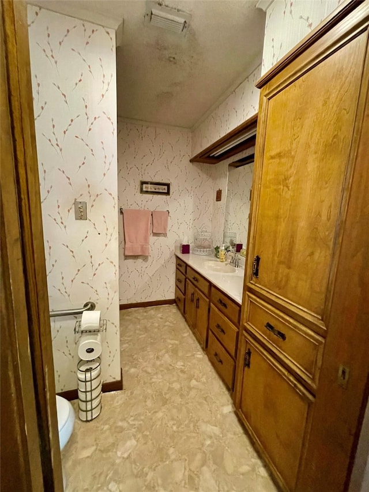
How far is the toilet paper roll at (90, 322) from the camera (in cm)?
136.6
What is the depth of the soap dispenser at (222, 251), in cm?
262.1
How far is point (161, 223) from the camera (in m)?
2.922
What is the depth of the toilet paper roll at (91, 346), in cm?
140.3
